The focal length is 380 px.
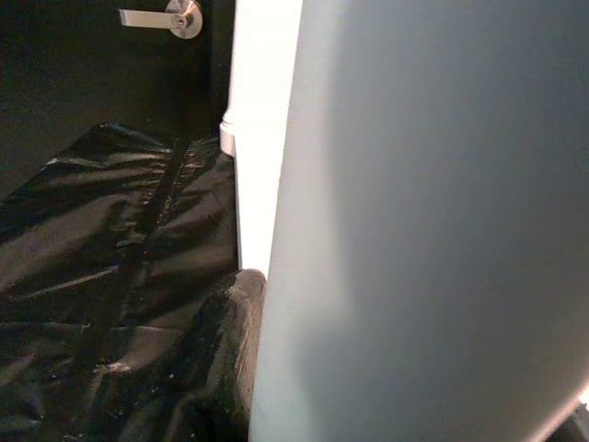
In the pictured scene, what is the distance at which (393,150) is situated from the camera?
0.050m

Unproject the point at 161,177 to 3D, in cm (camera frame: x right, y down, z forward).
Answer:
(-16.0, -5.1, 43.5)

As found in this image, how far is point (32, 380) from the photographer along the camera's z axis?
0.735 ft

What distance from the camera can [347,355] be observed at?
0.194 ft

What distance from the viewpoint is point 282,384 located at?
64 mm

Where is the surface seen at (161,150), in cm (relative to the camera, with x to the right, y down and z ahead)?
(-17.5, -9.1, 47.7)

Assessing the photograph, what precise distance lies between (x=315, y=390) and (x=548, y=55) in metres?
0.056

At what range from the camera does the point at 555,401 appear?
0.053m

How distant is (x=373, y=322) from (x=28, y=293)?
0.300m

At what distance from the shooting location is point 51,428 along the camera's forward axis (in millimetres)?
211

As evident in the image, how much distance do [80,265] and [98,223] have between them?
0.195ft

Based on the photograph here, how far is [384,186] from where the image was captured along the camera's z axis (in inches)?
2.02

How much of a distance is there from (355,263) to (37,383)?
254 millimetres

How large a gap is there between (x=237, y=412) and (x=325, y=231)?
3.6 centimetres

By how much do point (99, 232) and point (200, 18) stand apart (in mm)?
442

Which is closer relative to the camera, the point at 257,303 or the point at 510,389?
the point at 510,389

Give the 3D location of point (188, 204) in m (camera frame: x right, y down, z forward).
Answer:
(-0.120, -0.018, 0.408)

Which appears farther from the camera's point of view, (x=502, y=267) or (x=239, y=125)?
(x=239, y=125)

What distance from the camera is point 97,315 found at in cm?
27.1

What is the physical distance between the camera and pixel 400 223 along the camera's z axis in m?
0.051

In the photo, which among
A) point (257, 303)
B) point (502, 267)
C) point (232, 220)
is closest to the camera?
point (502, 267)

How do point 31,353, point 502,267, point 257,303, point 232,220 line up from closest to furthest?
1. point 502,267
2. point 257,303
3. point 31,353
4. point 232,220

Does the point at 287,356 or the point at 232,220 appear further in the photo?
the point at 232,220
